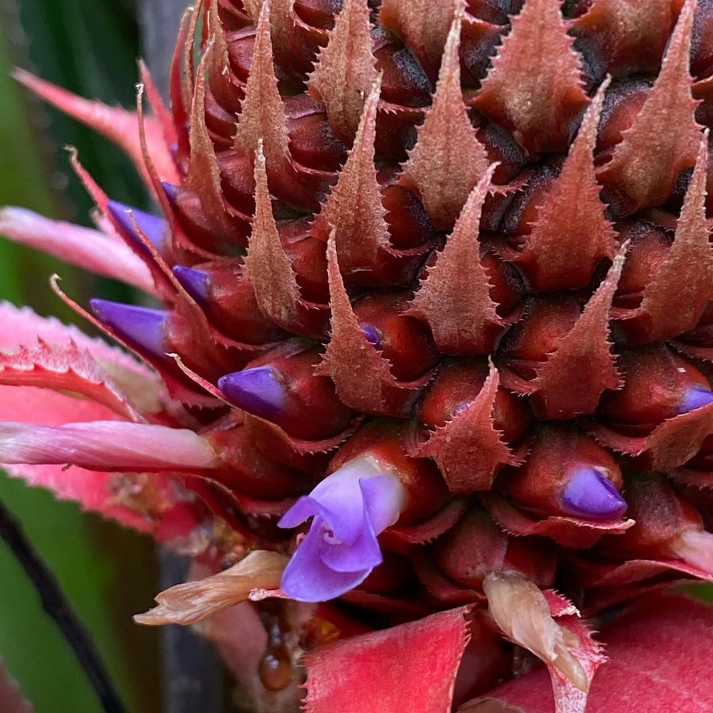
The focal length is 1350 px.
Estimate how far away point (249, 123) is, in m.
0.20
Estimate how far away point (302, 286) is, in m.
0.21
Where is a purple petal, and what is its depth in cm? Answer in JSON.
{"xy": [317, 573], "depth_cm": 18.2}
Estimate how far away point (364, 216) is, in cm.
19.3
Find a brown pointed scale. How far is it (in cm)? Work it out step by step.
Pixel: (446, 144)
Edges: (440, 228), (459, 12)
Size in the image = √((459 − 440)² + (228 − 12)²) = 217 px
Physical size ≈ 3.1 cm
Depth = focal length × physical size / size in the image = 1350 × 3.1 / 217 = 19.3 cm
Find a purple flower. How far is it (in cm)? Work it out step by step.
Pixel: (340, 529)
Edges: (300, 599), (381, 465)
Size in the image = √((381 − 300)² + (599 − 465)²) = 157 px
Physical size ≈ 2.1 cm
Depth = focal length × physical size / size in the image = 1350 × 2.1 / 157 = 18.1 cm
